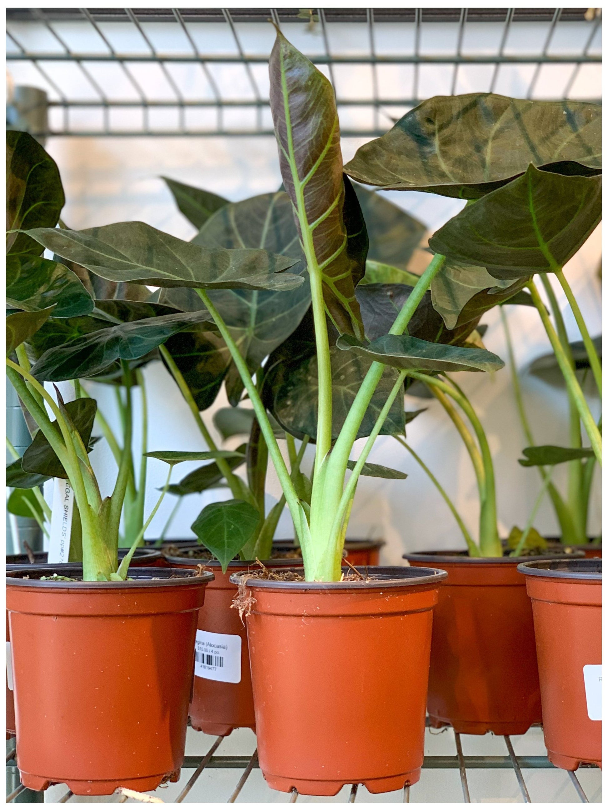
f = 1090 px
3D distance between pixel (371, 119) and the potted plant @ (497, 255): 598 mm
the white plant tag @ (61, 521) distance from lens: 957 mm
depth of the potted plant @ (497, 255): 760 mm
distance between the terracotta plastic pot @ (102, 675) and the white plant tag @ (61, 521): 189 mm
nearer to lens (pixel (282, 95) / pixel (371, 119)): Pixel (282, 95)
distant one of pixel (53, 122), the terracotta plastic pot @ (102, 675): Pixel (53, 122)
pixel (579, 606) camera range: 824 mm
